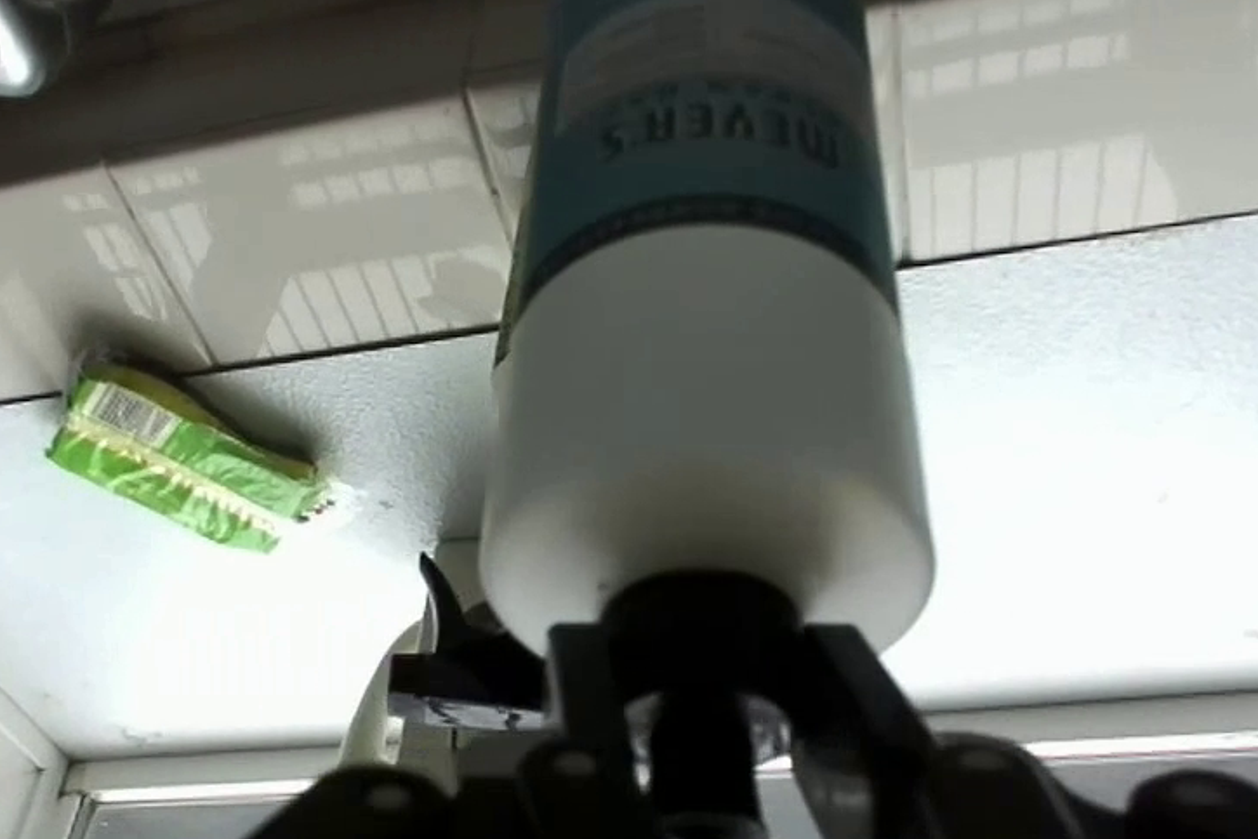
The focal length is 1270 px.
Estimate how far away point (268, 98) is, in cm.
50.8
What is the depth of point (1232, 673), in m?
0.69
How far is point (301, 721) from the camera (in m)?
0.82
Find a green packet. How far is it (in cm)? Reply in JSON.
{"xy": [188, 455], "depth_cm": 60.4}
